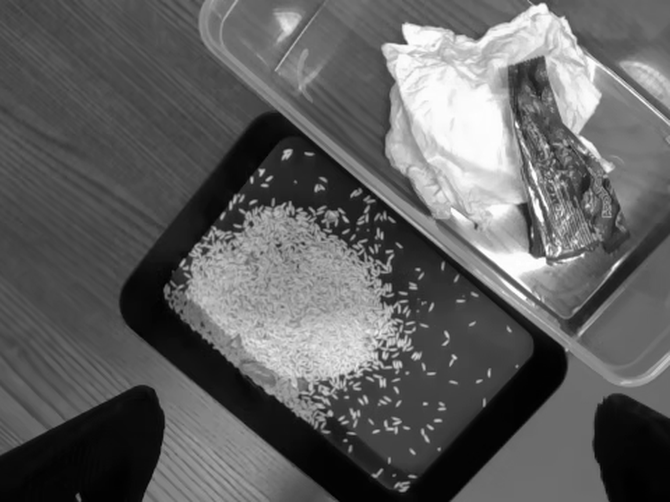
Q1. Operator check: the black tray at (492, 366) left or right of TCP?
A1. right

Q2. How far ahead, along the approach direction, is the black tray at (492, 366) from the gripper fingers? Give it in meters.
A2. 0.200m

